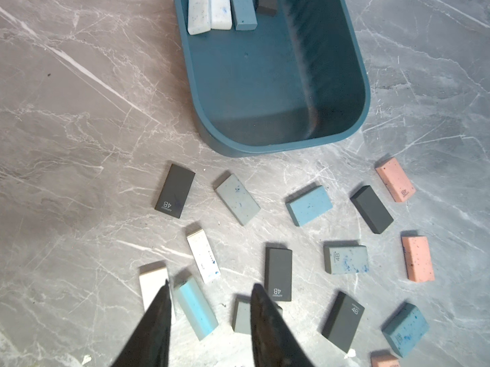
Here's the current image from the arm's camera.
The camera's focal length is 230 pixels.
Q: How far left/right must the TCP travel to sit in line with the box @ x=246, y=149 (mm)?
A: 26 mm right
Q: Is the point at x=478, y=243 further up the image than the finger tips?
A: yes
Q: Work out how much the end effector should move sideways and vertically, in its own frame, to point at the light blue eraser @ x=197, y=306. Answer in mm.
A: 14 mm left / 102 mm down
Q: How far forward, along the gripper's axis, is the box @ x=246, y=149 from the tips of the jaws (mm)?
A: approximately 100 mm
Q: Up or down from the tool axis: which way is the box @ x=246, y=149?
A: up
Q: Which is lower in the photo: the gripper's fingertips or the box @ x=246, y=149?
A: the gripper's fingertips
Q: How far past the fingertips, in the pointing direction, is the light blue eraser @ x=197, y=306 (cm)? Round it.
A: approximately 6 cm
